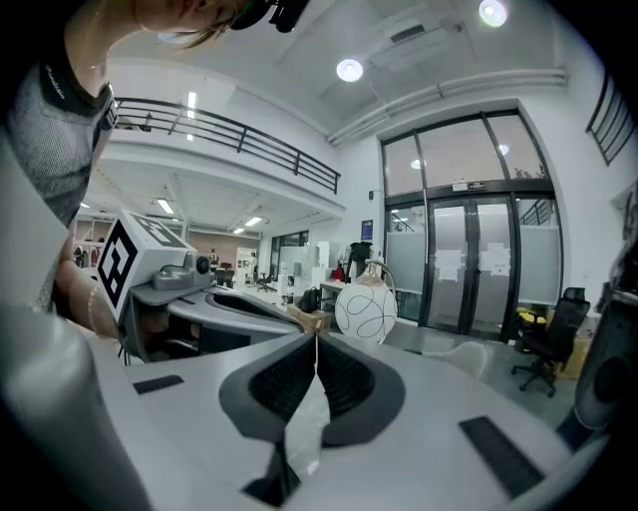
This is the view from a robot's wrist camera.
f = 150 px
Depth estimate for the point at x=289, y=202, please.
[1] 4.51 meters
[2] 3.10 meters
[2] 3.10 meters
Depth to the point at x=348, y=131, please.
[1] 8.32 meters
[2] 3.18 meters
[3] 5.15 meters
[4] 1.97 meters
[2] 3.18 meters
At what distance from the camera does the point at x=241, y=196 appear?
[1] 0.35 meters
[2] 3.14 meters
[3] 1.51 meters
[4] 0.72 meters
[2] 3.14 meters
Depth-wise, the point at x=371, y=126 or the point at x=266, y=235: which comes first?
[1] the point at x=266, y=235
[2] the point at x=371, y=126
[2] the point at x=371, y=126
How far does the camera sit from the point at x=302, y=185?
[1] 5.64 meters
[2] 22.41 meters
[3] 11.24 meters
[4] 2.83 meters
[4] 2.83 meters
How far does the camera sit from the point at x=355, y=157?
[1] 7.02 meters
[2] 3.39 meters
[2] 3.39 meters
Tell me how far it is between the point at x=355, y=157 and the point at x=289, y=202.
[1] 2.12 meters
[2] 9.13 meters
[3] 1.02 meters
[4] 4.40 meters
[1] 2.12 meters
